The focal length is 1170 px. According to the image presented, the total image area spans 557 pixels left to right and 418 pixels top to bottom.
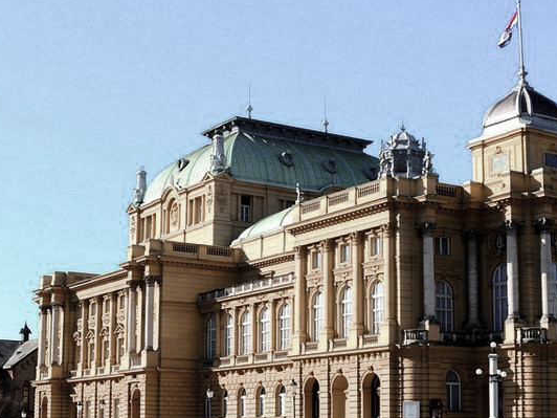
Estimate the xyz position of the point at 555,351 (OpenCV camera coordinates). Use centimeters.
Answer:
(1433, 736, 6005)

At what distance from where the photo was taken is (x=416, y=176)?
72.4 m

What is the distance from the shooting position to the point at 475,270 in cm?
6374

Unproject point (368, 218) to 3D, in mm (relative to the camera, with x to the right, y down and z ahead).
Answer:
(4984, 526, 64945)

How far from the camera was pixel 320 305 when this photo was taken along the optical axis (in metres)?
68.9

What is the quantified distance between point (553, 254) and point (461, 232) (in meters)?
5.23

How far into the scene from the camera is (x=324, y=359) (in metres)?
66.9

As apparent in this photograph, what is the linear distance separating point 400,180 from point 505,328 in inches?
380

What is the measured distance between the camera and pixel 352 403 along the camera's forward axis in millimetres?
64142

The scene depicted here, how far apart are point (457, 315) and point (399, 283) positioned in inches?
170

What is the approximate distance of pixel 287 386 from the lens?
72.4m

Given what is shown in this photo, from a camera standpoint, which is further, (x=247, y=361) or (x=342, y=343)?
(x=247, y=361)

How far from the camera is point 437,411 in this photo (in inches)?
2396

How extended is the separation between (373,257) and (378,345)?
16.5ft

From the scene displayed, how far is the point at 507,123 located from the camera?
216 ft

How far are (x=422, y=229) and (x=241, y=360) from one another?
21.1 meters

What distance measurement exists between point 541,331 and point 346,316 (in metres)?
11.9

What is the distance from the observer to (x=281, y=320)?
7568cm

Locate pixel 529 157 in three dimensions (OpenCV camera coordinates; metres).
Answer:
(13.93, -2.85, 64.67)

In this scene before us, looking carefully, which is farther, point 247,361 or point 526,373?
point 247,361

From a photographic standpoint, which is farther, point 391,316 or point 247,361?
point 247,361
